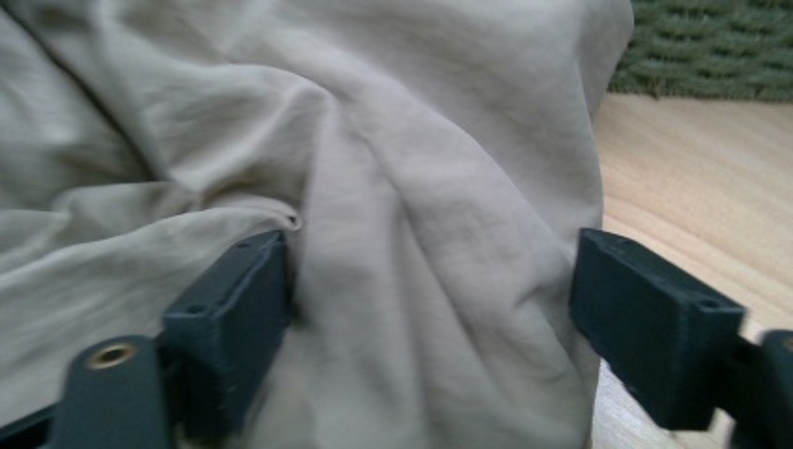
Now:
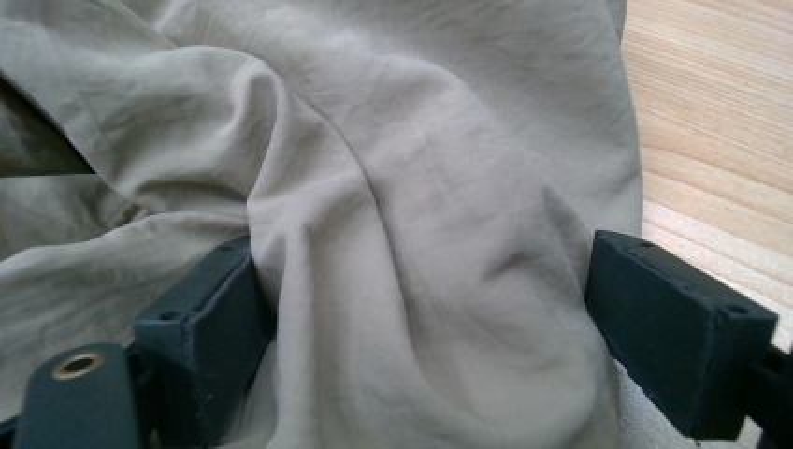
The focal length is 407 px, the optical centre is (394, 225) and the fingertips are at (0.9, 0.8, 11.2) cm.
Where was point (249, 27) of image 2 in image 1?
[305, 60]
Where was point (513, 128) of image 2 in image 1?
[513, 180]
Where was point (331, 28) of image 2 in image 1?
[375, 72]
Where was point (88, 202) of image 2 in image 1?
[146, 209]
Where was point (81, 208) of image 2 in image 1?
[139, 214]
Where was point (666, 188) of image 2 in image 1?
[623, 231]
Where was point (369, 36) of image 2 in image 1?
[405, 85]
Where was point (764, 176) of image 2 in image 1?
[693, 228]
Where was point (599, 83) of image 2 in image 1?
[582, 156]
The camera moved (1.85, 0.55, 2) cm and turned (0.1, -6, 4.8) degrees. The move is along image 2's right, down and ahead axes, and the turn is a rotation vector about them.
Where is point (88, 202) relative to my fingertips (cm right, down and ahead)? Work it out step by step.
Same point in image 1: (146, 209)
Lens distortion: small
Corrected for the turn = (146, 209) rotated by (-0.1, 6, -4.8) degrees = (201, 229)
Parallax in x = 201 − 88 = 113 px
Pixels from centre = 201 − 394 = -193 px
Depth = (focal length × move right − pixels from centre × move ahead) / parallax = (407 × 1.85 − (-193) × 2) / 113 = (752.95 − (-386)) / 113 = 1138.95 / 113 = 10.1 cm
Right of the camera = (x − centre x) × depth / focal length = (88 − 394) × 10.1 / 407 = -7.6 cm
Down from the camera = (y − centre y) × depth / focal length = (202 − 225) × 10.1 / 407 = -0.6 cm
Offset = (right, down, depth) − fingertips = (-7.6, -0.6, 10.1) − (0.9, 0.8, 11.2) = (-8.5, -1.4, -1.1) cm
Between the fingers? no
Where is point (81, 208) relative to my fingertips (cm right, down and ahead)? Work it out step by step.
Same point in image 1: (139, 214)
Lens distortion: small
Corrected for the turn = (139, 214) rotated by (-0.1, 6, -4.8) degrees = (195, 234)
Parallax in x = 195 − 81 = 114 px
Pixels from centre = 195 − 394 = -199 px
Depth = (focal length × move right − pixels from centre × move ahead) / parallax = (407 × 1.85 − (-199) × 2) / 114 = (752.95 − (-398)) / 114 = 1150.95 / 114 = 10.1 cm
Right of the camera = (x − centre x) × depth / focal length = (81 − 394) × 10.1 / 407 = -7.8 cm
Down from the camera = (y − centre y) × depth / focal length = (208 − 225) × 10.1 / 407 = -0.4 cm
Offset = (right, down, depth) − fingertips = (-7.8, -0.4, 10.1) − (0.9, 0.8, 11.2) = (-8.7, -1.2, -1.1) cm
Between the fingers? no
